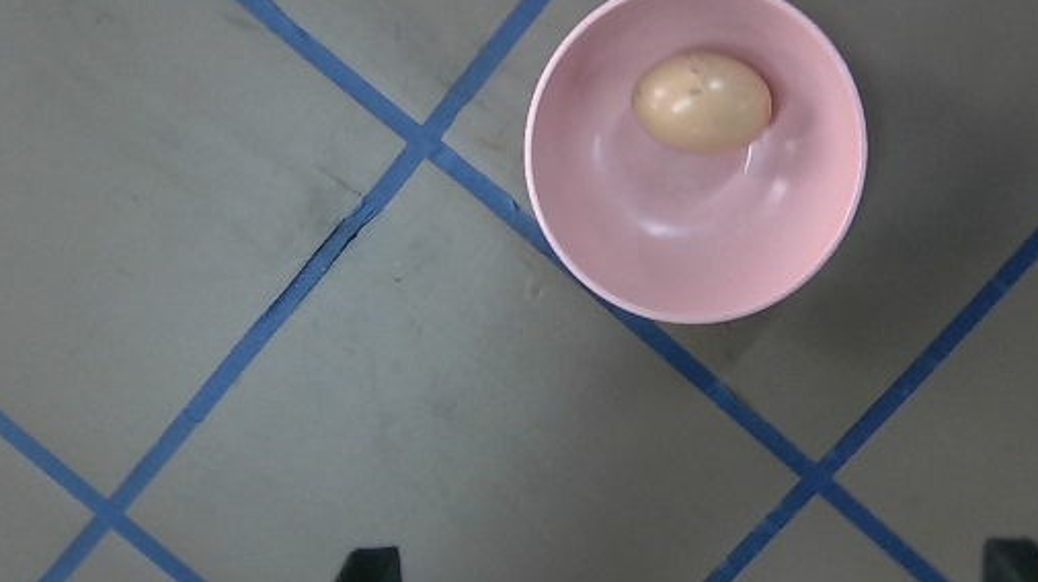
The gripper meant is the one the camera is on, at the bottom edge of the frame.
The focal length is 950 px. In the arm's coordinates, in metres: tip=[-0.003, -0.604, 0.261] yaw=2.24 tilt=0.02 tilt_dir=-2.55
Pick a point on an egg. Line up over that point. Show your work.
Egg: at (702, 101)
Spot straight below the gripper: (640, 317)
Offset right in the picture ≈ 0.024 m
Offset up in the picture ≈ 0.088 m
Picture right, in the arm's axes = (cos(yaw), sin(yaw)) = (cos(2.24), sin(2.24)) = (-0.620, 0.784)
Picture up, in the arm's axes = (-sin(yaw), cos(yaw)) = (-0.784, -0.620)
Move = offset right × picture right + offset up × picture up = 0.024 × (-0.620, 0.784) + 0.088 × (-0.784, -0.620) = (-0.084, -0.036) m
Goal = tip + move = (-0.003, -0.604) + (-0.084, -0.036) = (-0.087, -0.640) m
Distance to move = √((-0.084)² + (-0.036)²) = 0.091 m
Lined up already (within 0.02 m)? 0.091 ≥ 0.02, so no
